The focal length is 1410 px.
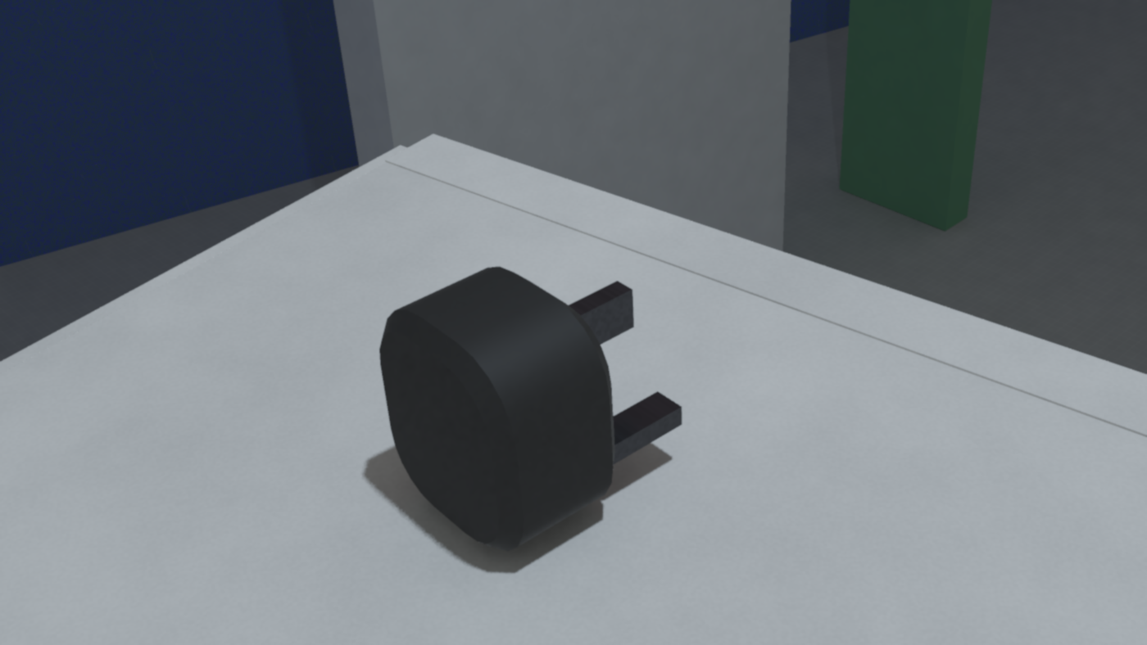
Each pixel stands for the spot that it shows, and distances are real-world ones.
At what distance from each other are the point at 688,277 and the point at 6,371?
0.475ft

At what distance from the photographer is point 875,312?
291mm

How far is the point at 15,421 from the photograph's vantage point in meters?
0.28

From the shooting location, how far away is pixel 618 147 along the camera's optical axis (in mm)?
2315

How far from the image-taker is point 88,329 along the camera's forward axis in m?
0.30

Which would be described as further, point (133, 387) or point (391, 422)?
point (133, 387)

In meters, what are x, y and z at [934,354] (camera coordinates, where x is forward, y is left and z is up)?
(0.278, -0.071, -0.006)

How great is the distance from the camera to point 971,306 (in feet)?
8.73

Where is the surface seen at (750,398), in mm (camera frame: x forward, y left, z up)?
(270, -34, -15)

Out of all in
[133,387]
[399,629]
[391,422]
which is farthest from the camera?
[133,387]

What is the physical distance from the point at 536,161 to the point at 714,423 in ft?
6.40

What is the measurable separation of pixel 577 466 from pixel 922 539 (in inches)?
2.35

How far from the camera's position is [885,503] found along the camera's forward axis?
243 mm

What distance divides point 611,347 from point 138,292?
109mm

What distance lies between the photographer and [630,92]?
89.88 inches

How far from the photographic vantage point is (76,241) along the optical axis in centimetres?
304.2

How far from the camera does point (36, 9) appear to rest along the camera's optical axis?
277.4 cm

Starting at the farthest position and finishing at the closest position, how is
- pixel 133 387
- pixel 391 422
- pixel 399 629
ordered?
pixel 133 387 → pixel 391 422 → pixel 399 629

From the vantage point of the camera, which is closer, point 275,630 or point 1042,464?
point 275,630

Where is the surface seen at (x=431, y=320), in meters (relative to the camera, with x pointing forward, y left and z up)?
(0.224, 0.023, 0.000)

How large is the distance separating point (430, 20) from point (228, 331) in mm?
1701

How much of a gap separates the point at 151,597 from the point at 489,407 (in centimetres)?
6.9
